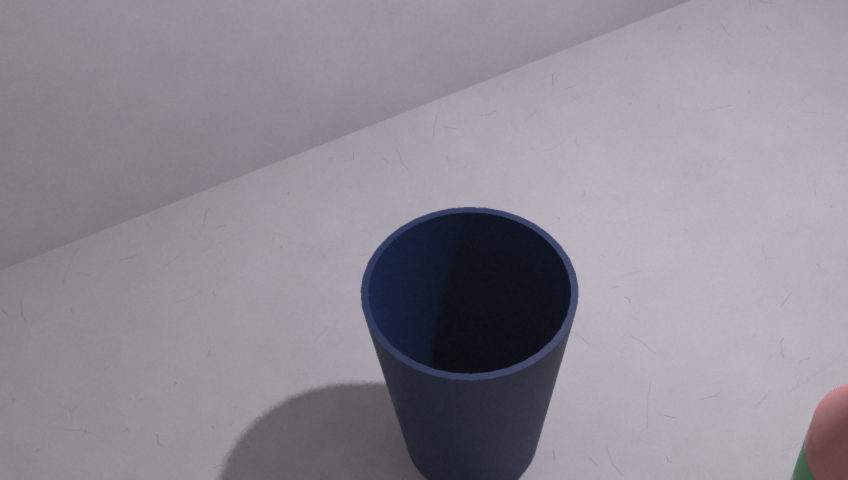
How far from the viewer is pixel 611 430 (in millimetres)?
626

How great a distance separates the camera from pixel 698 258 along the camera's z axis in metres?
0.690

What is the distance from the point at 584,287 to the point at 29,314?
11.20 inches

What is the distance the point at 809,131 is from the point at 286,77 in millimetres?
292

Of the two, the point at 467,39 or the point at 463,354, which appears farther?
the point at 467,39

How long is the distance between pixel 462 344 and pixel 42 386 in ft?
0.686

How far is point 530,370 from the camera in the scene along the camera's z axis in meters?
0.519

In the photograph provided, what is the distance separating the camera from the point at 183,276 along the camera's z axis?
69.5cm

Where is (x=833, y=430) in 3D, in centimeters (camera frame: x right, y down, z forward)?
(15.2, 7.1, 49.5)

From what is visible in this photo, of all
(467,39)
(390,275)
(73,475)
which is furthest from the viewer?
(467,39)

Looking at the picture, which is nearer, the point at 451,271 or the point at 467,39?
the point at 451,271

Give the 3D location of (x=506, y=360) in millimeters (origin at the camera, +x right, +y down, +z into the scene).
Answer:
(39, 56, 623)

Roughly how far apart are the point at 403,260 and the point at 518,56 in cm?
24.8

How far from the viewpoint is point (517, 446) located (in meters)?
0.577

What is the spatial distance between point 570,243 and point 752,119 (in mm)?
139

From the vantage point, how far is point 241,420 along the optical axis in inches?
25.09

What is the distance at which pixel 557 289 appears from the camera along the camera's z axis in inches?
22.00

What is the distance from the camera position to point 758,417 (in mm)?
628

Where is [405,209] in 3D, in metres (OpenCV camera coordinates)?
(-0.010, -0.016, 0.719)

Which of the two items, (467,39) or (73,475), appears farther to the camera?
(467,39)

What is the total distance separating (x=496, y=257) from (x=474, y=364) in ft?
0.241

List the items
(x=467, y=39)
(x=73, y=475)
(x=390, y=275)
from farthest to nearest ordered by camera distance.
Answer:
(x=467, y=39)
(x=73, y=475)
(x=390, y=275)

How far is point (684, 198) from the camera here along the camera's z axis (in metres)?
0.716
